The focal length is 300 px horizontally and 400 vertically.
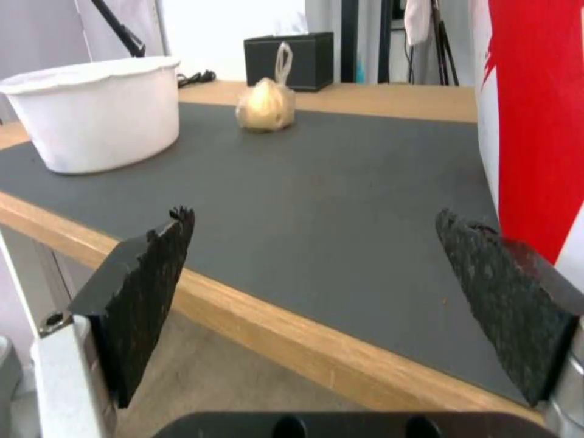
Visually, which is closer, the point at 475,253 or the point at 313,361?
the point at 475,253

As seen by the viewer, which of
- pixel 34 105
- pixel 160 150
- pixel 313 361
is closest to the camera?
pixel 313 361

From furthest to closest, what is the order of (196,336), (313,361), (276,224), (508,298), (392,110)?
1. (196,336)
2. (392,110)
3. (276,224)
4. (313,361)
5. (508,298)

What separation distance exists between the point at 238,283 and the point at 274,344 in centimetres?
5.0

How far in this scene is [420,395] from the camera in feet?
0.491

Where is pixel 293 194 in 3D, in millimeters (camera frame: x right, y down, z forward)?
(0, -21, 325)

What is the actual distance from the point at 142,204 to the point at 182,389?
859mm

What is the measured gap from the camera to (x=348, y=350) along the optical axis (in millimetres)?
175

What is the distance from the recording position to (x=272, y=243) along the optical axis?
0.262 m

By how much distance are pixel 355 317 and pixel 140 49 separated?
913mm

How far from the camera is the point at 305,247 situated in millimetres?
253

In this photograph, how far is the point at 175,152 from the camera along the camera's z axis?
0.454 metres

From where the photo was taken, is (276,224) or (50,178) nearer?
(276,224)

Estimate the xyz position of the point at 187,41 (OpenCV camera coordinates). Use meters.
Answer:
(-0.354, -0.446, 0.977)

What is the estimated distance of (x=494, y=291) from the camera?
9.3 cm

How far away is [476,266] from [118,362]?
0.368ft

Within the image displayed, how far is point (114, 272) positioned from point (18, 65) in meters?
1.216

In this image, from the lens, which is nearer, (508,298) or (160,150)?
(508,298)

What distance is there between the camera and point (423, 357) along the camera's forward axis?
0.164m

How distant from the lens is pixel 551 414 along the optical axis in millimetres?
76

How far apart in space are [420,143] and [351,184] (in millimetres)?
140

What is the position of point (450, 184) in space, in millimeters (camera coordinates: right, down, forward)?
(166, -28, 311)

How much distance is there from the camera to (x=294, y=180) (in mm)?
351
